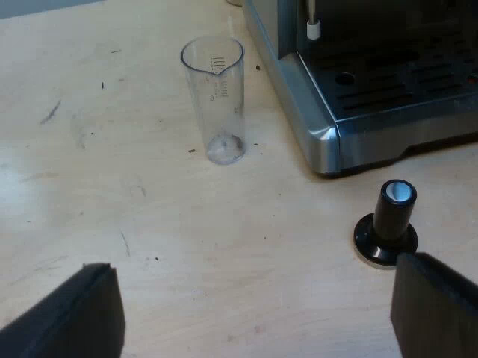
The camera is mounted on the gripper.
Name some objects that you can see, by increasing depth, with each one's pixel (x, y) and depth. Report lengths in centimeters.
- black coffee tamper: [380, 236], 35.1 cm
- clear plastic measuring cup: [213, 65], 39.9 cm
- silver espresso machine: [359, 84], 41.9 cm

